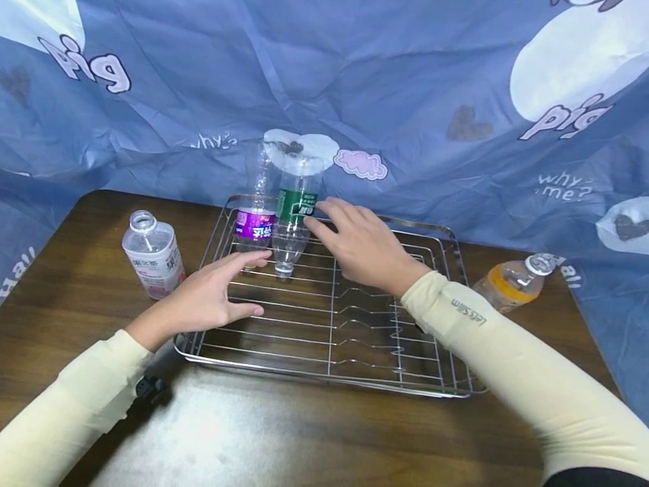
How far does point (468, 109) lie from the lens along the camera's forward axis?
0.471 m

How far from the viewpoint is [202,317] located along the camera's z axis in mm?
374

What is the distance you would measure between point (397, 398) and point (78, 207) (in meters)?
0.682

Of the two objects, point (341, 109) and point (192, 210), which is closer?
point (341, 109)

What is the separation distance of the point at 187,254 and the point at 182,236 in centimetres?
4.8

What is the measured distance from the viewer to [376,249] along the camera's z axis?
0.429m

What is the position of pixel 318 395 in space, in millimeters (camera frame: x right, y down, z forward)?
(-10, 247, 500)

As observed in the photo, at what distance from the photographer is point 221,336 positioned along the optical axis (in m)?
0.526

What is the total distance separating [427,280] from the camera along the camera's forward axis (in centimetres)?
40.3

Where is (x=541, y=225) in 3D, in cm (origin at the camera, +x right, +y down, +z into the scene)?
(41.5, -3.9, 70.6)

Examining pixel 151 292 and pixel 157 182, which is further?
pixel 157 182

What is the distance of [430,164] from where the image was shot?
52.2 centimetres

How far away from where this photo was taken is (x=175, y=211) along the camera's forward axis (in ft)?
2.182

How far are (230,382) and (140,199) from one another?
0.453 meters

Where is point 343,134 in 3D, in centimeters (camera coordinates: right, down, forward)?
(2.6, -17.4, 49.5)

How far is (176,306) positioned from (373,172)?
0.377m

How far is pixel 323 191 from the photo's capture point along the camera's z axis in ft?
2.001

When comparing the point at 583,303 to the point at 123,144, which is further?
the point at 583,303

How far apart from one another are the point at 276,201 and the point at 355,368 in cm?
31.6

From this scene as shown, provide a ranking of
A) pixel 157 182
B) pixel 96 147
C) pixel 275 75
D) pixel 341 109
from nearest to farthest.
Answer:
pixel 275 75 → pixel 341 109 → pixel 96 147 → pixel 157 182

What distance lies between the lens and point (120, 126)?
1.554ft

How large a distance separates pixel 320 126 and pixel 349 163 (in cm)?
11.9

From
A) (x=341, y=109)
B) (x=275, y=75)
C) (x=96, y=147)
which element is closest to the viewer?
(x=275, y=75)
